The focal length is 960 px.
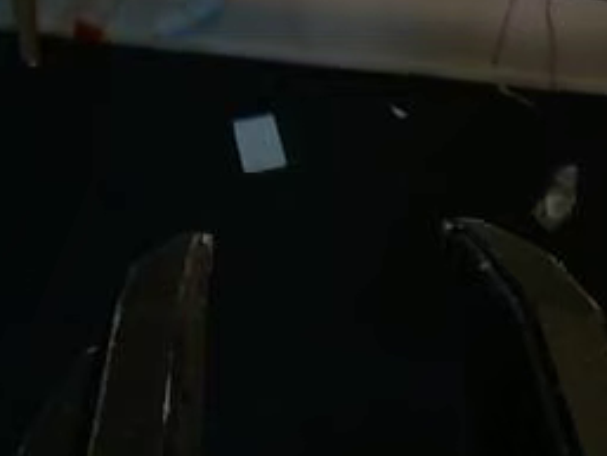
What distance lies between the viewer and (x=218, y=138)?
1155 mm

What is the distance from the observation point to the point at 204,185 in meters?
1.111

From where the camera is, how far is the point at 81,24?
1.332 metres

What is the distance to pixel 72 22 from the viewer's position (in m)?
1.338

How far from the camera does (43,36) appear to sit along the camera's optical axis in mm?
1328

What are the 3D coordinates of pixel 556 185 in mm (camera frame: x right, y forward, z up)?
(266, 1034, 47)

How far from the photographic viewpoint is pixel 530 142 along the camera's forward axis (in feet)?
3.532

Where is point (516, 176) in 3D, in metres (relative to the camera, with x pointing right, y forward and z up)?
(0.228, 1.052, 0.058)

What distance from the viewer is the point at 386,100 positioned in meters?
1.150

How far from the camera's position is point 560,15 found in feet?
3.930

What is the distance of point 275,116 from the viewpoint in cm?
116.0
